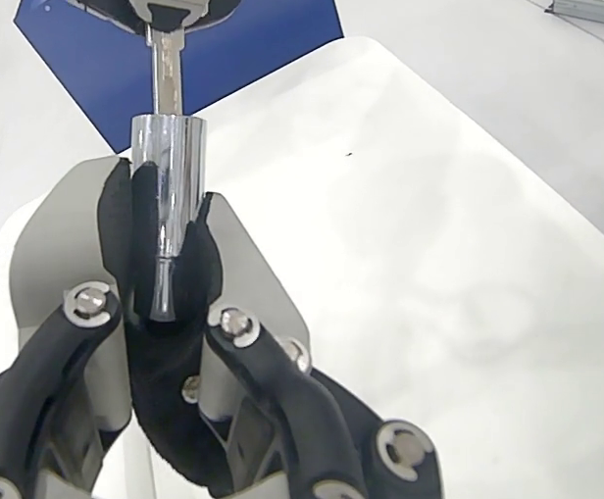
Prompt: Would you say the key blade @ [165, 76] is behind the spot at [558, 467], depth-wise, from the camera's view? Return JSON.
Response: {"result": false}

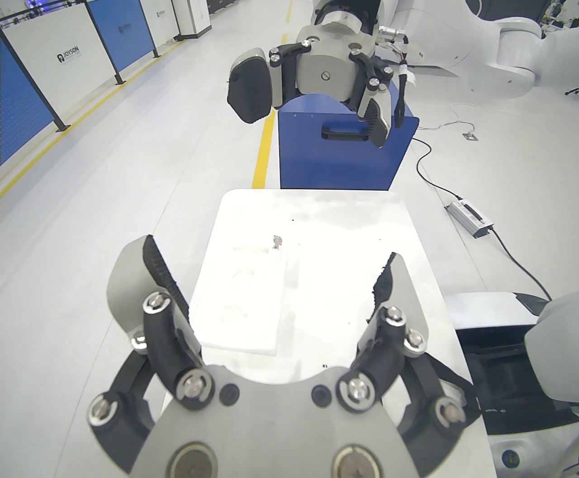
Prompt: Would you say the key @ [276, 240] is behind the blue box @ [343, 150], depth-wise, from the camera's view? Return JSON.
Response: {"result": false}

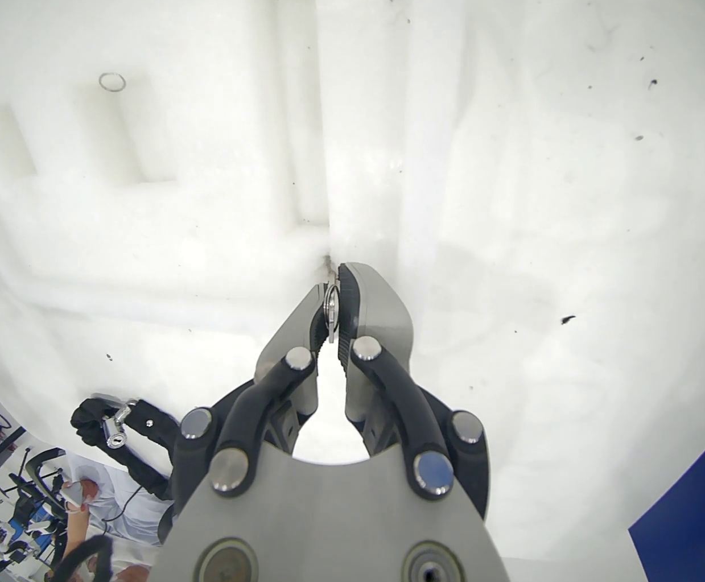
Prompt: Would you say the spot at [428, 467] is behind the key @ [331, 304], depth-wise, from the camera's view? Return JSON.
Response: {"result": false}

